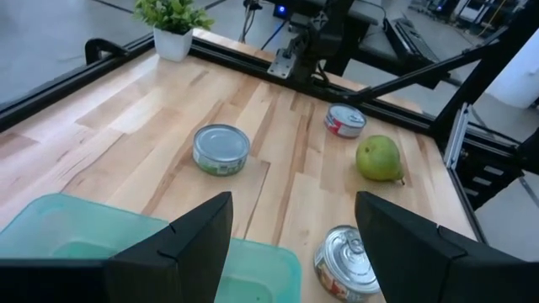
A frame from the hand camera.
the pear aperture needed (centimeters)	7.3
